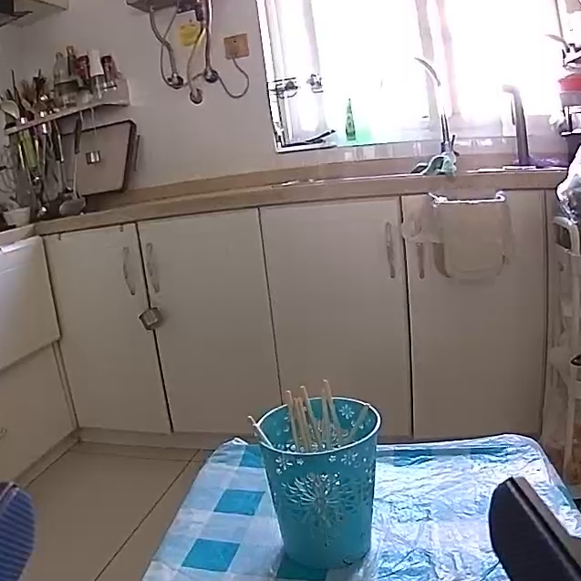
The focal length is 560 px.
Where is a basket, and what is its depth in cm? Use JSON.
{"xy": [320, 492], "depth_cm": 53.3}
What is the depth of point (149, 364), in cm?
168.7
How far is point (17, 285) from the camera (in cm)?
153.1
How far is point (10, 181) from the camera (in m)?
2.052
